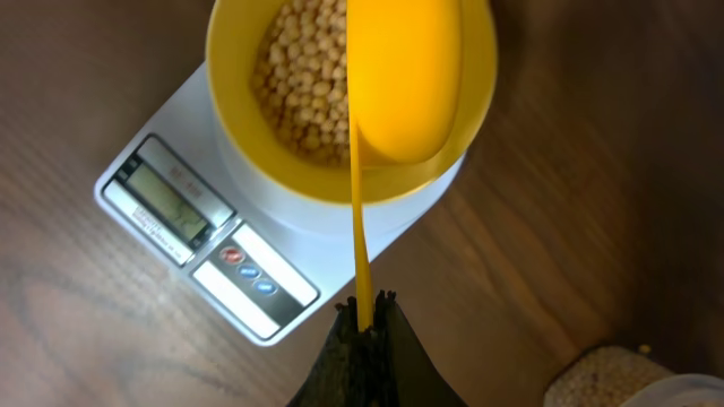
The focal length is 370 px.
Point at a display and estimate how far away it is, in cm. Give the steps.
Location: (147, 184)
Edge pixels: (134, 172), (198, 232)
Span in the image = sqrt((198 - 134)^2 + (232 - 172)^2) = 88 px
Real span: about 5.2 cm
Distance = focal length * real span / span in the image = 370 * 5.2 / 88 = 21.9 cm
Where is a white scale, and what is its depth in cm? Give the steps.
Location: (255, 242)
Edge pixels: (143, 126), (324, 303)
Span in the image = sqrt((324 - 143)^2 + (303 - 126)^2) = 253 px
Real span: about 15.1 cm
Distance = focal length * real span / span in the image = 370 * 15.1 / 253 = 22.1 cm
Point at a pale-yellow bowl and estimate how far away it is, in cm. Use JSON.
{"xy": [234, 68], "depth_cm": 16.3}
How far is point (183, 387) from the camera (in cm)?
26.5
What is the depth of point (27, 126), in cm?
22.8
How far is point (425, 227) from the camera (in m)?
0.251
